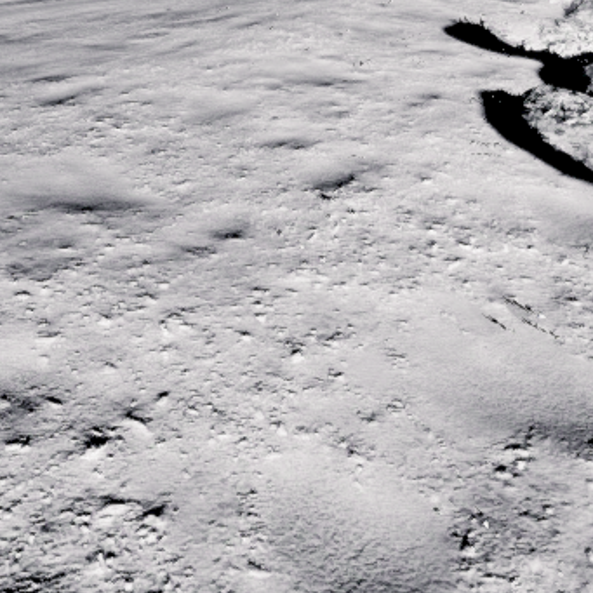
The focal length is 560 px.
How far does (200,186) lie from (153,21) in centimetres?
743

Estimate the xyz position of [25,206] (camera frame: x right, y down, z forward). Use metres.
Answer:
(-2.42, -0.80, 4.78)

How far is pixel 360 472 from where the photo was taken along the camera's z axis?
276cm

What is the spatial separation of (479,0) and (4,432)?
1201 cm

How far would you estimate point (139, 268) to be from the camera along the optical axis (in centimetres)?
402

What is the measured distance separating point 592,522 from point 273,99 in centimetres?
595

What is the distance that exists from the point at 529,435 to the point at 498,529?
69cm

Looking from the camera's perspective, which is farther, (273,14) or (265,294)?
(273,14)

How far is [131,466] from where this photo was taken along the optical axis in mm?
2590

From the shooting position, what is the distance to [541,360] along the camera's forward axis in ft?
12.0

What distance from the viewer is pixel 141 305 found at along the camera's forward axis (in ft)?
12.0

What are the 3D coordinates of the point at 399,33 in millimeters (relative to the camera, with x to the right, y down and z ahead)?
(1635, -4319, 9800)

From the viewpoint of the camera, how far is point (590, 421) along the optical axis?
3276 mm

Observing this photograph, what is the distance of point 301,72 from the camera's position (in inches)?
314

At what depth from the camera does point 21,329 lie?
3.32 metres

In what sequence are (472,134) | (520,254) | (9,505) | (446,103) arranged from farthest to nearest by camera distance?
(446,103) > (472,134) > (520,254) > (9,505)

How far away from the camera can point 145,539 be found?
2.30 meters

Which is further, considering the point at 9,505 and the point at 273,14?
the point at 273,14

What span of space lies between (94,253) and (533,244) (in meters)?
3.58

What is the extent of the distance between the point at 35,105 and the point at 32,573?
6557 mm

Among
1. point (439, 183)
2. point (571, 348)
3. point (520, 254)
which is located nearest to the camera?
point (571, 348)

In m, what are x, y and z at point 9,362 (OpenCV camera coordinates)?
(-1.68, 0.39, 3.07)

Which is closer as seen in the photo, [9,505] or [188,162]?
[9,505]
